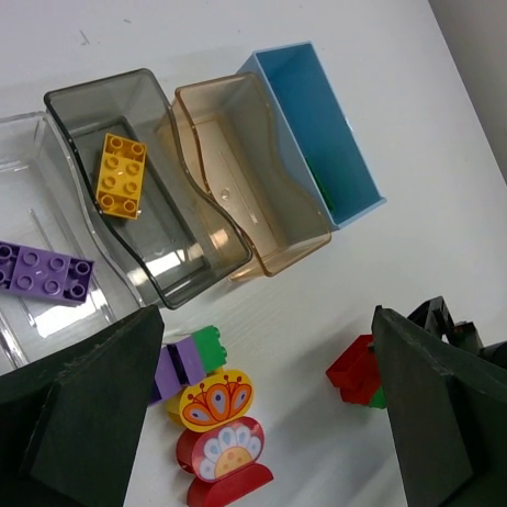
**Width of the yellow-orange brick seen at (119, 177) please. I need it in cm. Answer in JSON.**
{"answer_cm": 3.2}

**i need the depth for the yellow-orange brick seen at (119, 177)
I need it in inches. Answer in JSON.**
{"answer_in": 12.9}

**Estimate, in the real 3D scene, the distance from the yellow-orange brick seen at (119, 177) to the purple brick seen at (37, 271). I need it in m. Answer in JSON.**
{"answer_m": 0.091}

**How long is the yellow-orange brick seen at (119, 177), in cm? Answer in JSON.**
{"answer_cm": 6.4}

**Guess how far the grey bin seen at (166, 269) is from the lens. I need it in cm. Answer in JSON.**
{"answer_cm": 35.8}

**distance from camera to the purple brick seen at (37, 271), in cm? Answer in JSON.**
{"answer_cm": 28.5}

